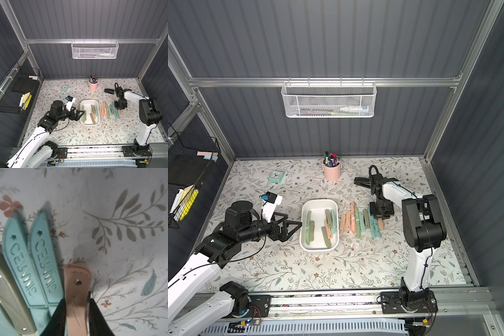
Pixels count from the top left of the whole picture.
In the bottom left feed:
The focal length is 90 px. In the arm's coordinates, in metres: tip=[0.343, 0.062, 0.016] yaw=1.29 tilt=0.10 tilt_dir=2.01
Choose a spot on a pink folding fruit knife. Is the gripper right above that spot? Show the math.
Pink folding fruit knife: pixel (77, 281)
Going straight down, the gripper lands at: (78, 304)
Error right in the image ≈ -0.002 m
Error up in the image ≈ 0.031 m
Image right, in the arm's axes = (cos(yaw), sin(yaw)) = (cos(1.29), sin(1.29)) = (0.277, 0.961)
Image up, in the arm's axes = (-sin(yaw), cos(yaw)) = (-0.961, 0.277)
Move = error right × image right + error up × image up = -0.002 × (0.277, 0.961) + 0.031 × (-0.961, 0.277) = (-0.030, 0.007) m
Target = tip + move = (0.343, 0.062) + (-0.030, 0.007) = (0.313, 0.069) m
Distance to move = √((-0.030)² + 0.007²) = 0.031 m
Lined up (within 0.02 m)? 0.031 ≥ 0.02, so no
